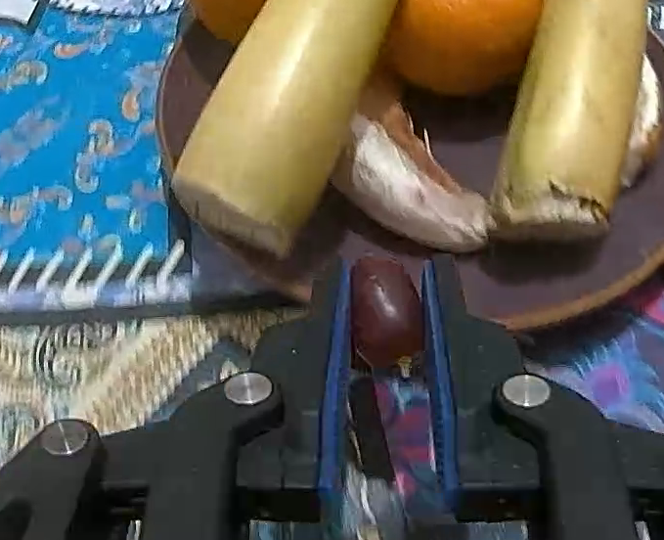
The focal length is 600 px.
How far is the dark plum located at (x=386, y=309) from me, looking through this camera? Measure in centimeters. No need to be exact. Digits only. 12
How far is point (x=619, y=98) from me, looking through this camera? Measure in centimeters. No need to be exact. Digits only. 15
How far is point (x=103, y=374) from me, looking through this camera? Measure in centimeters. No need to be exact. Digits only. 16
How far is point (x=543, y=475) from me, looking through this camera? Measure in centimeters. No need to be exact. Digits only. 7
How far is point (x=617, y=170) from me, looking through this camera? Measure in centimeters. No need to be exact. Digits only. 15
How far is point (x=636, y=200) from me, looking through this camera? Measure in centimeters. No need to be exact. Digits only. 17
